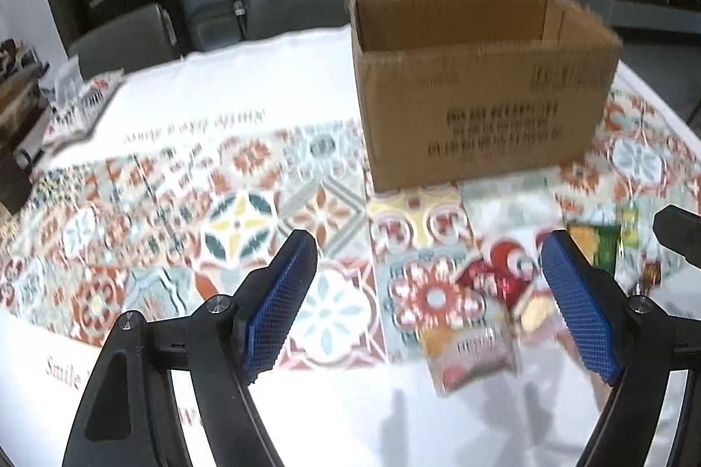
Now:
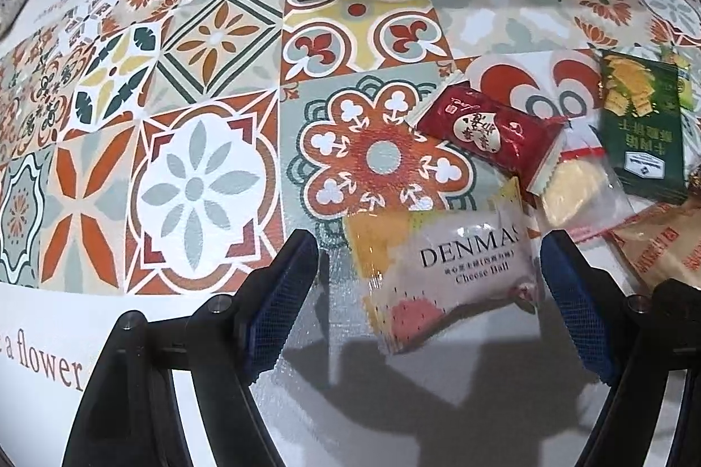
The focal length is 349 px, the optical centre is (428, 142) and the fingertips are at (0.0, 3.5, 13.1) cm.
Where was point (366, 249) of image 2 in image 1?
[431, 347]
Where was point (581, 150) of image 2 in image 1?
[544, 291]
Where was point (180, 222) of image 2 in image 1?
[317, 332]
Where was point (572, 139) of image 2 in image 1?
[540, 284]
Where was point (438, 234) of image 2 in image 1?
[465, 337]
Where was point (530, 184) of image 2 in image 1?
[514, 311]
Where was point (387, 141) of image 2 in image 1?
[438, 290]
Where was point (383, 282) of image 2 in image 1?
[438, 361]
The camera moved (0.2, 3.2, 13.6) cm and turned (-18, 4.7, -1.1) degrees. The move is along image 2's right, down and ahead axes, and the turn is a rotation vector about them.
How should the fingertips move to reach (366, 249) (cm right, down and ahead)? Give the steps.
Match in image 1: (431, 347)
Lens distortion: too large to triangulate
Estimated depth ≈ 11.6 cm
Right of the camera ≈ -2.2 cm
Down from the camera ≈ 3.7 cm
Offset = (right, down, depth) - fingertips = (-2.2, 3.7, 11.6) - (0.0, 3.5, 13.1) = (-2.2, 0.2, -1.5) cm
Would the fingertips close on that exact spot? maybe
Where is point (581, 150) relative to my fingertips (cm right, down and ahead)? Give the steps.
Match in image 1: (544, 291)
Lens distortion: too large to triangulate
Estimated depth ≈ 14.3 cm
Right of the camera ≈ 6.7 cm
Down from the camera ≈ 0.4 cm
Offset = (right, down, depth) - fingertips = (6.7, 0.4, 14.3) - (0.0, 3.5, 13.1) = (6.7, -3.1, 1.2) cm
Would the fingertips close on that exact spot? no
